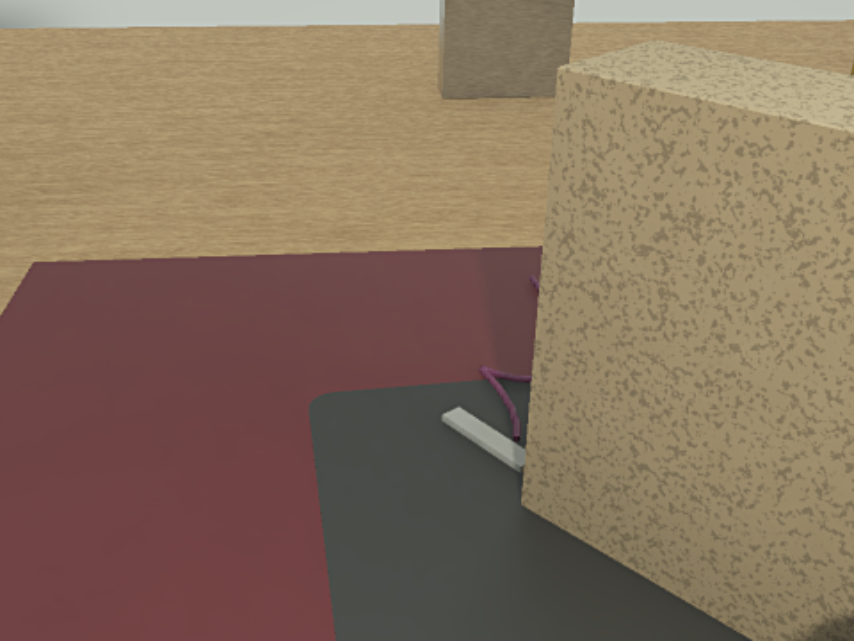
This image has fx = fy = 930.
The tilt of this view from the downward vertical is 61 deg.
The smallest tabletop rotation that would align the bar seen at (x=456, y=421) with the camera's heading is 41 deg.
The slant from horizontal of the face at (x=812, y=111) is 1 deg.
